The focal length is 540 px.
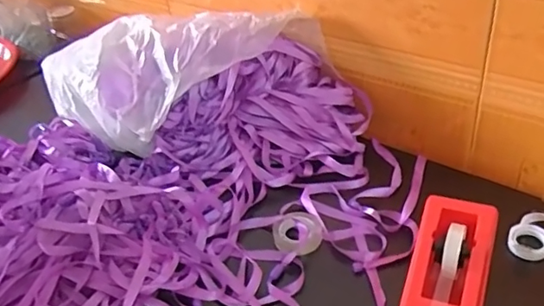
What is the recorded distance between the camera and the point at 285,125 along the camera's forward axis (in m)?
0.64

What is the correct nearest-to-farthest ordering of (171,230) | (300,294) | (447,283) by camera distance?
(447,283) → (300,294) → (171,230)

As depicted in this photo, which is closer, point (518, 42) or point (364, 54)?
point (518, 42)

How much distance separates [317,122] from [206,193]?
0.16 meters

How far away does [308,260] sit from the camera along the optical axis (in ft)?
1.75

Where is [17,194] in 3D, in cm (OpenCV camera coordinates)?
(-25.2, 4.2, 54.6)

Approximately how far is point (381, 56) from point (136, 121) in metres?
0.30

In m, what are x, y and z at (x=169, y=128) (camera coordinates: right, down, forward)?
(-0.120, -0.028, 0.644)

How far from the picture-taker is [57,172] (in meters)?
0.58

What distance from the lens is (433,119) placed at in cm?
62.4

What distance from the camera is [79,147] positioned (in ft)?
2.13

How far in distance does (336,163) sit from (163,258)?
0.705 ft

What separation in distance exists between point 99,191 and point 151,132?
11.6 centimetres

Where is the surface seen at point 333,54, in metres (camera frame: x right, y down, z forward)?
(0.074, -0.118, 0.655)

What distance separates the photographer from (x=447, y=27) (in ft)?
1.82

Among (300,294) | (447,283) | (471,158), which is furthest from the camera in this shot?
(471,158)

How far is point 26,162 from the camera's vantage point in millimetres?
619

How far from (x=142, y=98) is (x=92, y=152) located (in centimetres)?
8.7

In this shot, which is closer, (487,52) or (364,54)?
(487,52)

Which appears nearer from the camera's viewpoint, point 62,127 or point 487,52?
point 487,52

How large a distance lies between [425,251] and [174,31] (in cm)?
39.5

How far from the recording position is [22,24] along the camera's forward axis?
3.429 ft

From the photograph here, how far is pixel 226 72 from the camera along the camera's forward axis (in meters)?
0.64
